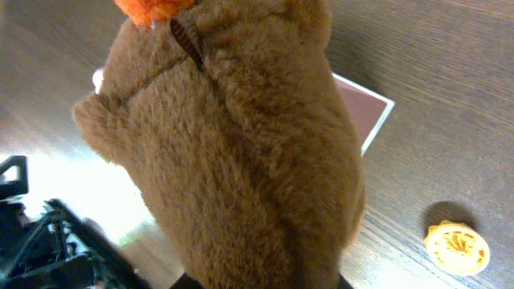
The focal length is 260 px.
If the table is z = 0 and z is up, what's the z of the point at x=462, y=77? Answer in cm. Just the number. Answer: 0.0
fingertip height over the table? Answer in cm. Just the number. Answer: 26.5
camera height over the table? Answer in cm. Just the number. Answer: 35.1
